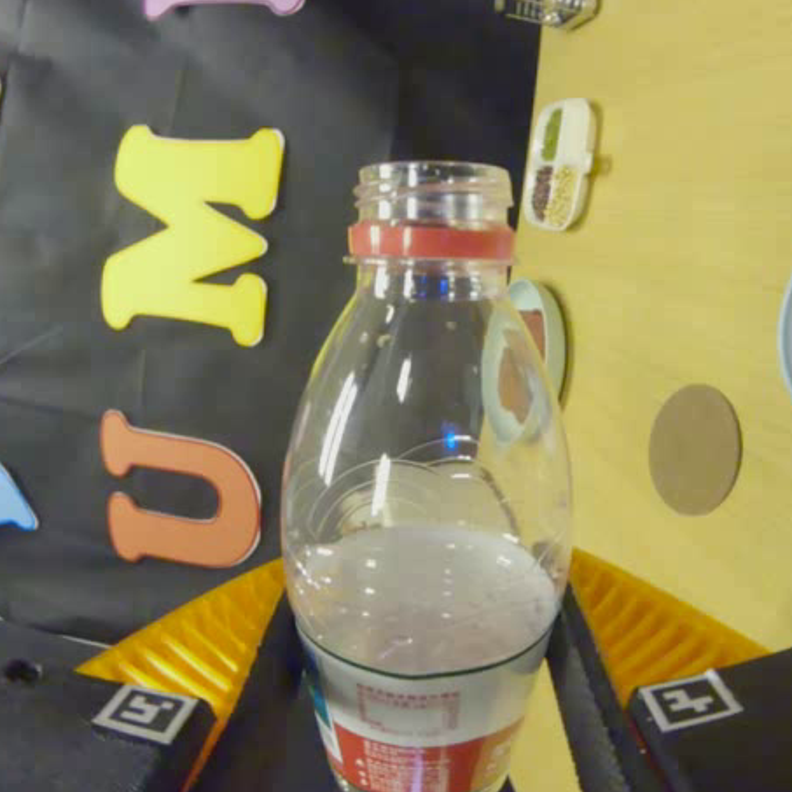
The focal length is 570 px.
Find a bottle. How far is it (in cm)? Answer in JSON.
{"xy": [425, 471], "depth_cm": 9.2}
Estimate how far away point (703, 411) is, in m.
0.352
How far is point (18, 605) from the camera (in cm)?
91.2
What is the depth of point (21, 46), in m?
0.732
